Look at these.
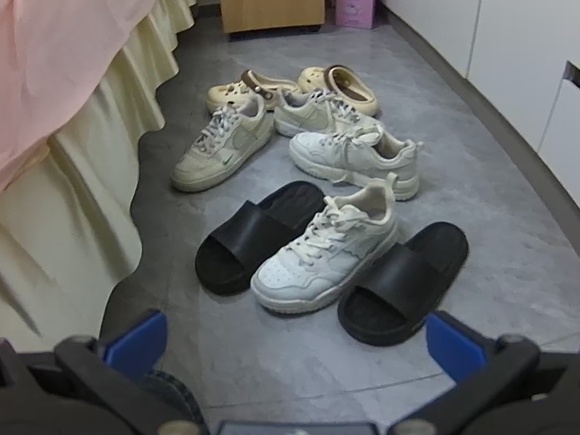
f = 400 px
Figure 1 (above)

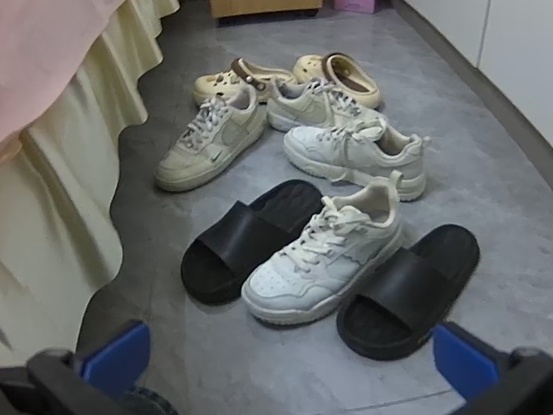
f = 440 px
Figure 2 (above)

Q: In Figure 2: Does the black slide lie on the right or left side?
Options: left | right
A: right
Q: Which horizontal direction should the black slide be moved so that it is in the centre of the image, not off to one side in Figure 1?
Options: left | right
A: left
